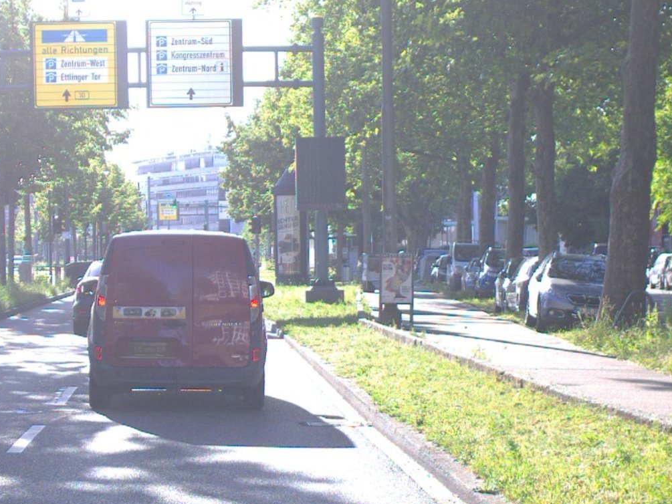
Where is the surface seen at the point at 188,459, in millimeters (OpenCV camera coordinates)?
(-1094, 1540, 17044)

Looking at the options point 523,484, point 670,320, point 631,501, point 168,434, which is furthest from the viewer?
point 670,320

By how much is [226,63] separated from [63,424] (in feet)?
130

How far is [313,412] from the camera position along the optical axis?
75.9 ft

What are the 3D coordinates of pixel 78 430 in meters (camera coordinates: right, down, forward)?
(-2.25, 1.56, 19.93)

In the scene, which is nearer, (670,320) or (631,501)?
(631,501)

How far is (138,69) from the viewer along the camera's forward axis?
196ft

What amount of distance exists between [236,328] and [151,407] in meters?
1.85

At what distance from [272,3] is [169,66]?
11944mm

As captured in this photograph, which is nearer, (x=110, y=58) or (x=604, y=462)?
(x=604, y=462)

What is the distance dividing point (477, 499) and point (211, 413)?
26.4 ft

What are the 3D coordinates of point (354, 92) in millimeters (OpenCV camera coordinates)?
(556, -4733, 68712)

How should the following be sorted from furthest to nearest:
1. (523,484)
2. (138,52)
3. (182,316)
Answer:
1. (138,52)
2. (182,316)
3. (523,484)

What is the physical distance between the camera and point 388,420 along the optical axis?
71.1 feet

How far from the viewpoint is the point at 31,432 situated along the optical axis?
19.9 metres

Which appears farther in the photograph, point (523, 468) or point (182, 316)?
point (182, 316)

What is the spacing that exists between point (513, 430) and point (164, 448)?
2.94 metres

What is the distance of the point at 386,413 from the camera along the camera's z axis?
71.4 ft

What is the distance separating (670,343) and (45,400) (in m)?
9.67

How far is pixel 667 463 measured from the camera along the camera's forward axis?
1448 centimetres

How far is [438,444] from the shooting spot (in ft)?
58.1

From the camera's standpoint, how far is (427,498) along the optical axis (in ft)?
47.9

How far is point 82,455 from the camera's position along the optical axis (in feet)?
57.6
